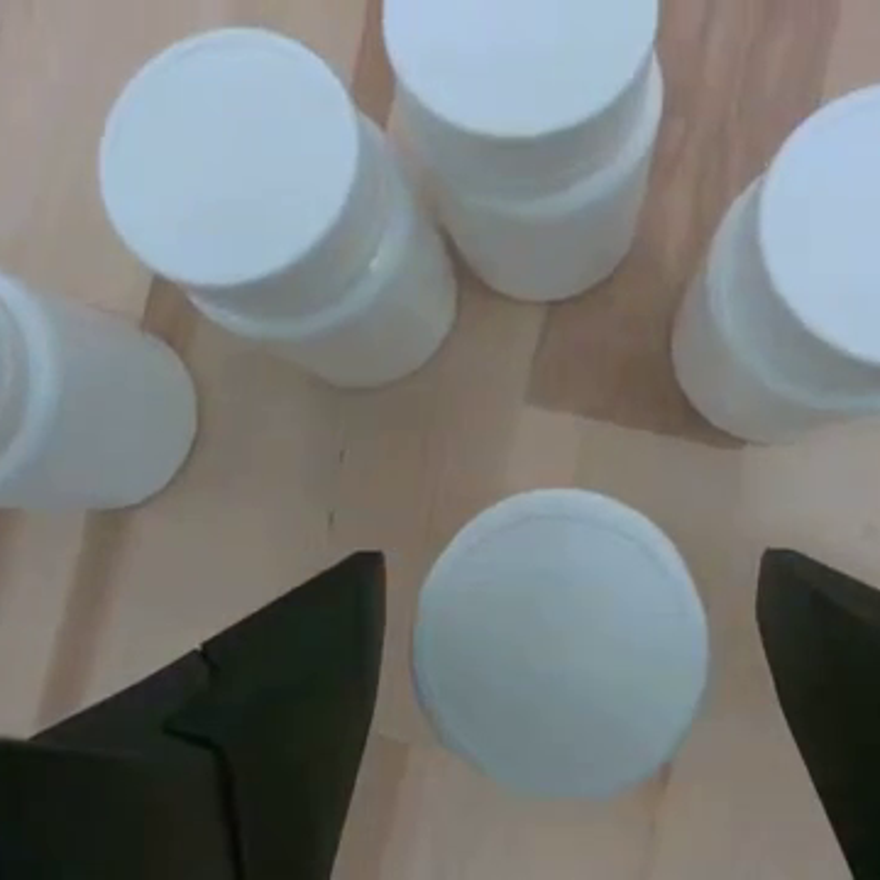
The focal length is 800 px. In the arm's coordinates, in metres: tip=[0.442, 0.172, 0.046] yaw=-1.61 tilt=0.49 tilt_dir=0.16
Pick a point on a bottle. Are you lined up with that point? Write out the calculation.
Bottle: pixel (255, 191)
Going straight down, the gripper lands at: (577, 579)
Offset right in the image ≈ -0.041 m
Offset up in the image ≈ 0.049 m
Image right, in the arm's axes = (cos(yaw), sin(yaw)) = (cos(-1.61), sin(-1.61)) = (-0.039, -0.999)
Image up, in the arm's axes = (-sin(yaw), cos(yaw)) = (0.999, -0.039)
Move = offset right × image right + offset up × image up = -0.041 × (-0.039, -0.999) + 0.049 × (0.999, -0.039) = (0.051, 0.039) m
Target = tip + move = (0.442, 0.172) + (0.051, 0.039) = (0.493, 0.211) m
Distance to move = √(0.051² + 0.039²) = 0.064 m
Lined up (within 0.02 m)? 0.064 ≥ 0.02, so no
